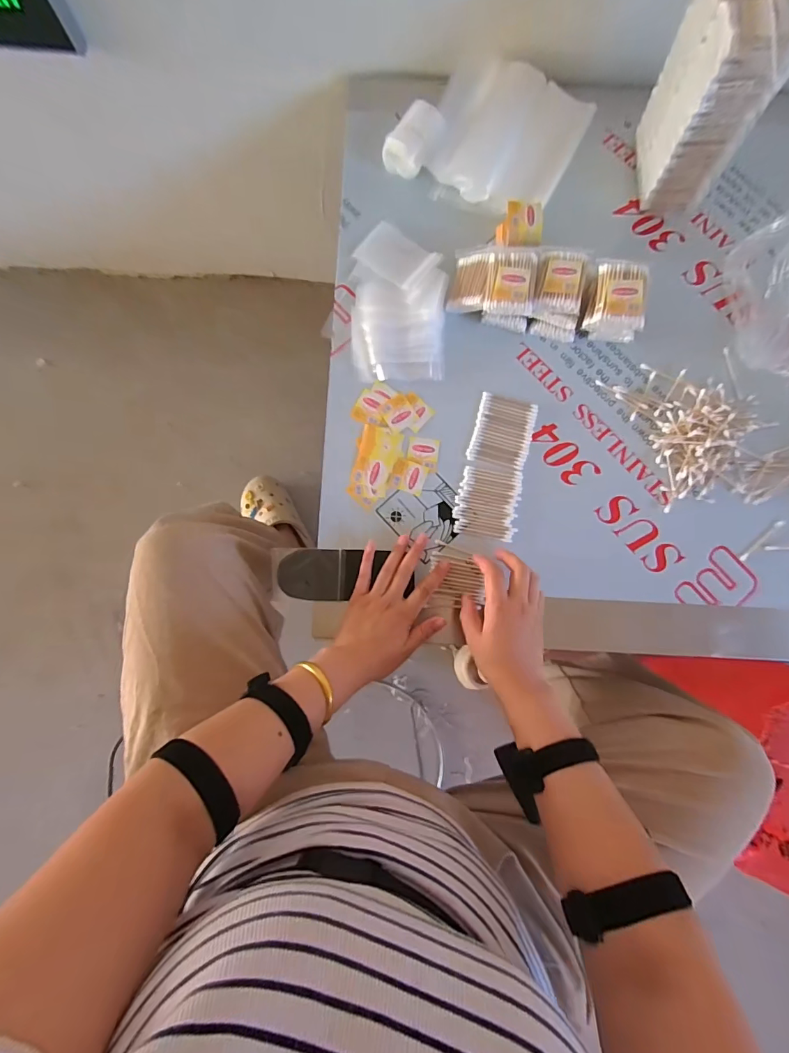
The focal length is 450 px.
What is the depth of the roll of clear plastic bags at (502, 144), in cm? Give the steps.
Endpoints: (410, 105), (558, 183)
Actual size: about 22.6 cm
Apparent size = sqrt((558 - 410)^2 + (183 - 105)^2) = 167 px
Distance = focal length * actual size / apparent size = 450 * 22.6 / 167 = 60.9 cm
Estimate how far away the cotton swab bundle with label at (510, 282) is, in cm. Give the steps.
Endpoints: (514, 248), (506, 316)
Actual size: about 8.3 cm
Apparent size = sqrt((514 - 506)^2 + (316 - 248)^2) = 68 px
Distance = focal length * actual size / apparent size = 450 * 8.3 / 68 = 54.9 cm
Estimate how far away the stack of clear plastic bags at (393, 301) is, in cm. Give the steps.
Endpoints: (394, 225), (389, 382)
Actual size: about 20.3 cm
Apparent size = sqrt((394 - 389)^2 + (382 - 225)^2) = 157 px
Distance = focal length * actual size / apparent size = 450 * 20.3 / 157 = 58.2 cm
